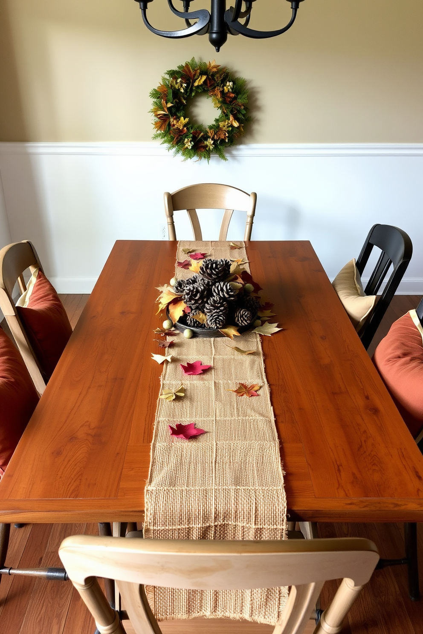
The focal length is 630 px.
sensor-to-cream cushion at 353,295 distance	2.62 m
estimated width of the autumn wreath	0.59 m
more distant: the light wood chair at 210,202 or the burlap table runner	The light wood chair
